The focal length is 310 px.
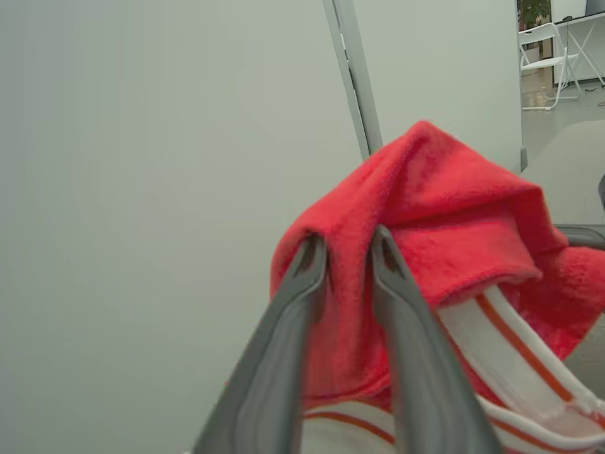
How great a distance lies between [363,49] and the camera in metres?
0.683

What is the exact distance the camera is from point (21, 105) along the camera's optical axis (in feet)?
1.248

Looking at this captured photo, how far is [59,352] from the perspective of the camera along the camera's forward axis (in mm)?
454

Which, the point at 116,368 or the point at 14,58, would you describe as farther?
the point at 116,368

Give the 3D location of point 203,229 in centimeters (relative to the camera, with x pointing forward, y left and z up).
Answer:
(54.5, 16.6, -0.4)

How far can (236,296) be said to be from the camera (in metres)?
0.601

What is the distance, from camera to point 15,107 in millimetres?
377

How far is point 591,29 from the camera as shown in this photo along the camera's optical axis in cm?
256.3

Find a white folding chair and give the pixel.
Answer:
(540,43)

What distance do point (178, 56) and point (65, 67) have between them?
0.471ft

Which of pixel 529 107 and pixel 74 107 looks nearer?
pixel 74 107

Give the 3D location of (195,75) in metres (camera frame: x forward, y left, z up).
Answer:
(0.490, 0.167, 0.237)

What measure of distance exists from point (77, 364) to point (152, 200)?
0.257 m

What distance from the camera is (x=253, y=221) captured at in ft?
1.959

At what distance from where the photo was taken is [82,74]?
1.339 ft

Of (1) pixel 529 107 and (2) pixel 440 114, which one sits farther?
(1) pixel 529 107

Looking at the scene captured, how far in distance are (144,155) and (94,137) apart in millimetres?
63

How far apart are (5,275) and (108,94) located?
263mm
